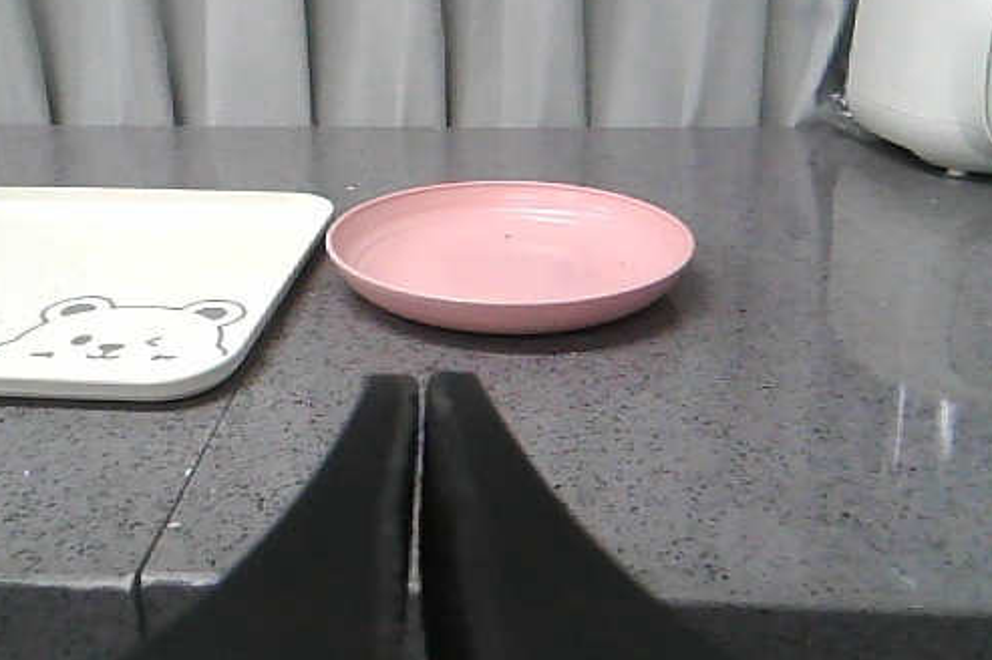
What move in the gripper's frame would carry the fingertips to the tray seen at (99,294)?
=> The fingertips will meet the tray seen at (99,294) after a gripper-frame move of 169 millimeters to the left, 168 millimeters down and 380 millimeters forward.
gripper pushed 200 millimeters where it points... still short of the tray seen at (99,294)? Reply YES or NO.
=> YES.
